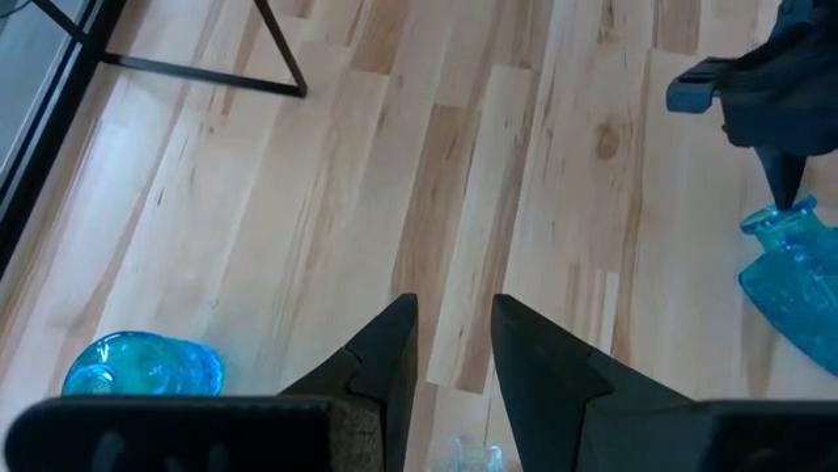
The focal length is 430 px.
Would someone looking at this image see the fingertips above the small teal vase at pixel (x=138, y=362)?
yes
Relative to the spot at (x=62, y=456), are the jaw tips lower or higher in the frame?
higher
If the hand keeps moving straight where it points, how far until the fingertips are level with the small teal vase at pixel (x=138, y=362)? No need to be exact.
11 cm
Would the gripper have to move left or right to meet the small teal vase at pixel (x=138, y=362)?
left
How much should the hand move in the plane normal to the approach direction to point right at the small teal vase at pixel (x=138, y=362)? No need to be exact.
18 cm left, then 10 cm down
